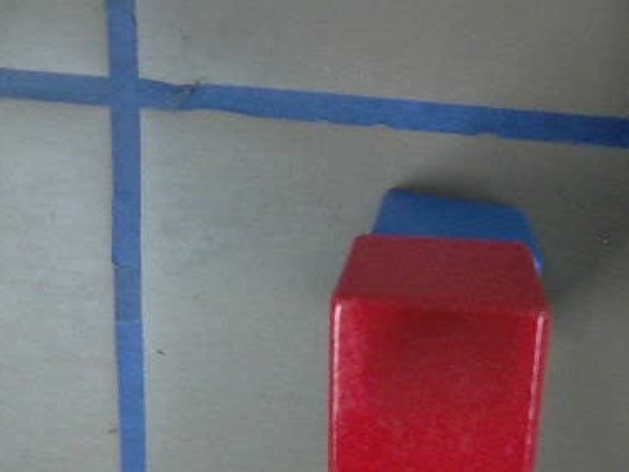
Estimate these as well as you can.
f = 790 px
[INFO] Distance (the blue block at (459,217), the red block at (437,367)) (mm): 86
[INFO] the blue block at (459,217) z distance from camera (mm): 251
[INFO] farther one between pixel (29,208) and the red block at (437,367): pixel (29,208)
